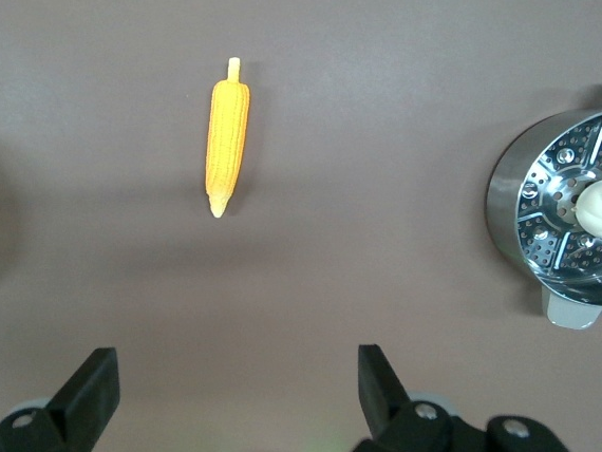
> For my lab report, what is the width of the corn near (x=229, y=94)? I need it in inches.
1.8 in
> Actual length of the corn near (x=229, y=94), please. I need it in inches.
8.3 in
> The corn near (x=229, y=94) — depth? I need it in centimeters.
51.6 cm
